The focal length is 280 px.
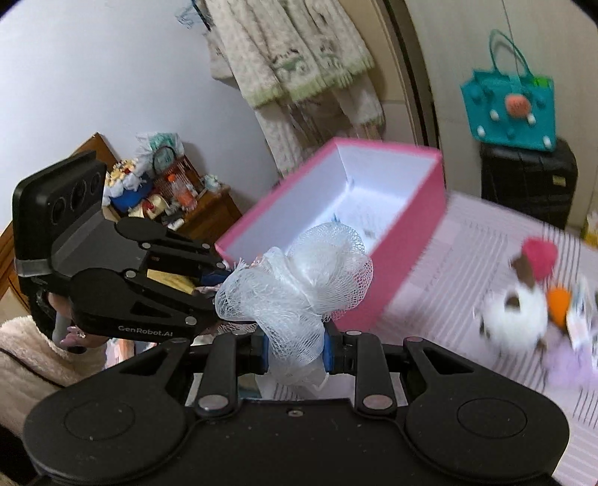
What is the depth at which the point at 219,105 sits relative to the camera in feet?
4.176

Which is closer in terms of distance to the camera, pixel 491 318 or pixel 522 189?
pixel 491 318

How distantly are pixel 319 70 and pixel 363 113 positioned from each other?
1.147 ft

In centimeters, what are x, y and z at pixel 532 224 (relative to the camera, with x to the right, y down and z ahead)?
(35.4, -5.1, 30.0)

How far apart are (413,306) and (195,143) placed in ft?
4.396

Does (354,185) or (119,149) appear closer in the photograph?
(354,185)

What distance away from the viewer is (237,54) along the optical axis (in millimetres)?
702

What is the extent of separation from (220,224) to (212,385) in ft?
3.769

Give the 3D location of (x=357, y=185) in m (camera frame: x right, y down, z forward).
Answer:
(0.115, -0.134, 0.496)

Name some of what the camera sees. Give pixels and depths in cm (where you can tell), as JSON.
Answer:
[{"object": "white mesh bath pouf", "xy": [299, 277]}, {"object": "white plush toy", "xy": [520, 314], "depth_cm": 19.0}, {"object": "pink box", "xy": [415, 232], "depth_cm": 31.8}, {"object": "wall", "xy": [181, 74], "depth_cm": 107.4}, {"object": "pink pompom", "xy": [540, 258]}, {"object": "cluttered wooden cabinet", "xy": [202, 213], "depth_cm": 109.4}]

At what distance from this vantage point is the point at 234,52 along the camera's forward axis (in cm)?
69.9

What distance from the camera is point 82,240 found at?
0.157 metres

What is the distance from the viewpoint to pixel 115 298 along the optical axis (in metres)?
0.135

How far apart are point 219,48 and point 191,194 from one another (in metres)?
0.744

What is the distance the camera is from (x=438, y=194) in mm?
347

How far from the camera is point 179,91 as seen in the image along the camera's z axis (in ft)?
3.658

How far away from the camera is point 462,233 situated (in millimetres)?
351

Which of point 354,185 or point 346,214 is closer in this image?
point 346,214
